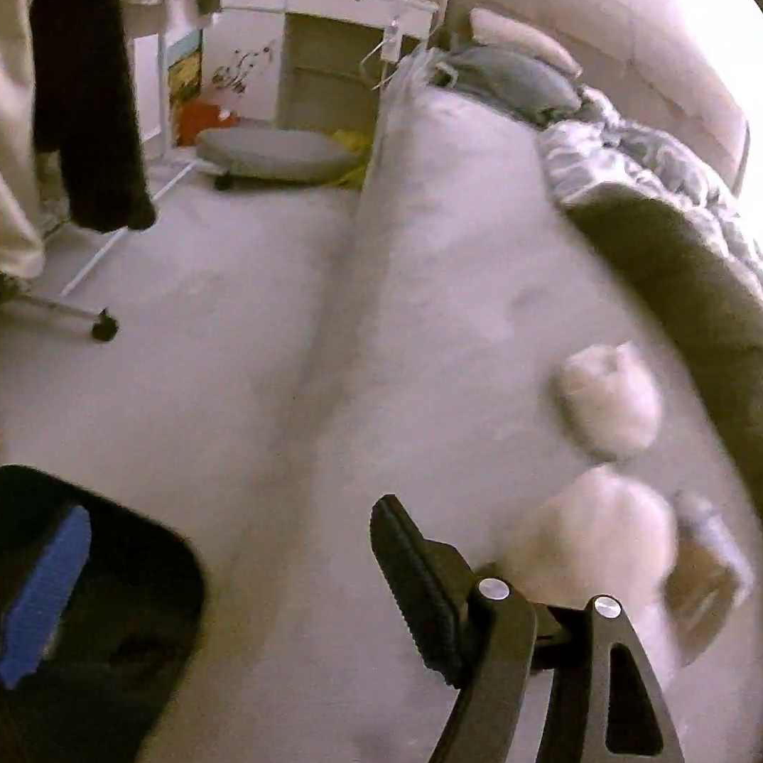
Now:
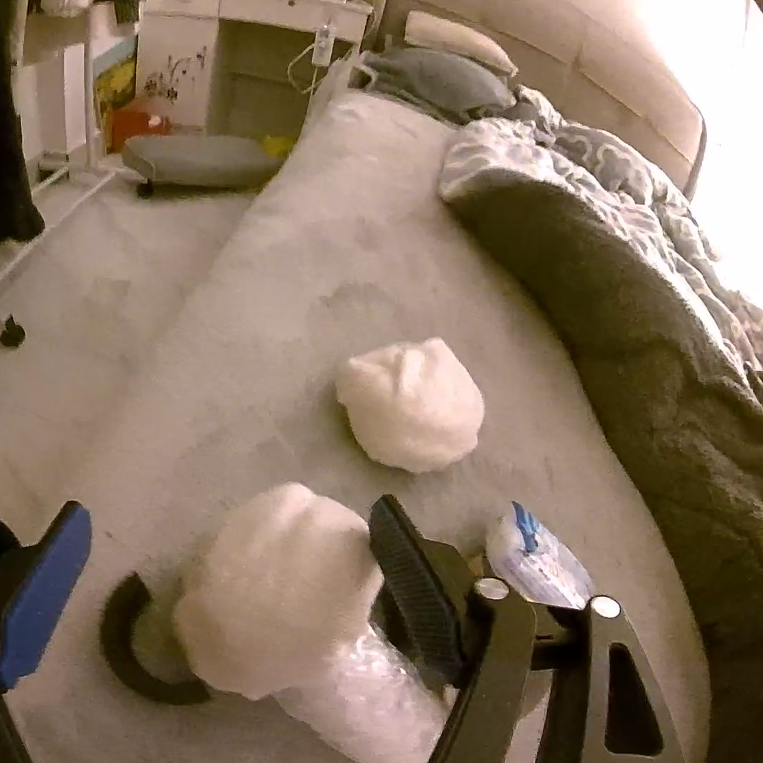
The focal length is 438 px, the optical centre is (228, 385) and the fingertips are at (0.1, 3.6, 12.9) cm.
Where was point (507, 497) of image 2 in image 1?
[669, 478]
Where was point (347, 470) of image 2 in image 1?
[577, 457]
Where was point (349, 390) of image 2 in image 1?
[576, 387]
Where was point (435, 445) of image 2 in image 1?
[640, 433]
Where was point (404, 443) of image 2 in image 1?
[622, 432]
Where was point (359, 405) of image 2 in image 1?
[588, 400]
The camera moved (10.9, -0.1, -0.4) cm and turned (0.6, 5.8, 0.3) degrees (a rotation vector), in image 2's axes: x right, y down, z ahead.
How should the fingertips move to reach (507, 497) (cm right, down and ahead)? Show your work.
In image 1: (669, 478)
Lens distortion: too large to triangulate
Depth by eye ≈ 18.7 cm
Right of the camera ≈ 14.4 cm
Down from the camera ≈ 5.8 cm
From the fingertips = (right, down, depth) - fingertips = (14.4, 5.8, 18.7) - (0.1, 3.6, 12.9) = (14.3, 2.2, 5.8) cm
Between the fingers? no
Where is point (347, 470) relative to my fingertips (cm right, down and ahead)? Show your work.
In image 1: (577, 457)
Lens distortion: too large to triangulate
Depth by eye ≈ 19.2 cm
Right of the camera ≈ 5.4 cm
Down from the camera ≈ 3.9 cm
From the fingertips = (right, down, depth) - fingertips = (5.4, 3.9, 19.2) - (0.1, 3.6, 12.9) = (5.3, 0.3, 6.3) cm
Between the fingers? no
